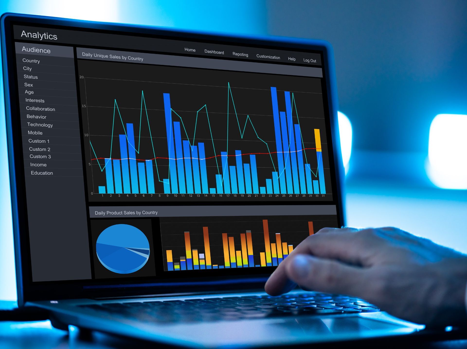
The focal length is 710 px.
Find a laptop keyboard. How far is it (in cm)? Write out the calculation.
Position in the image: (236, 308)
Edge pixels: (79, 306), (378, 308)
Apparent size = sqrt((378 - 79)^2 + (308 - 306)^2) = 299 px
True size: about 22.9 cm
Distance = focal length * true size / apparent size = 710 * 22.9 / 299 = 54.4 cm
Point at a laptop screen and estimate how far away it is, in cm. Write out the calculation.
Position in the image: (168, 154)
Edge pixels: (14, 135), (334, 170)
Apparent size = sqrt((334 - 14)^2 + (170 - 135)^2) = 322 px
True size: about 30.6 cm
Distance = focal length * true size / apparent size = 710 * 30.6 / 322 = 67.5 cm
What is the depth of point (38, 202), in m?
0.619
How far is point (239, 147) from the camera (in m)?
0.710
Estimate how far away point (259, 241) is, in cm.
69.4
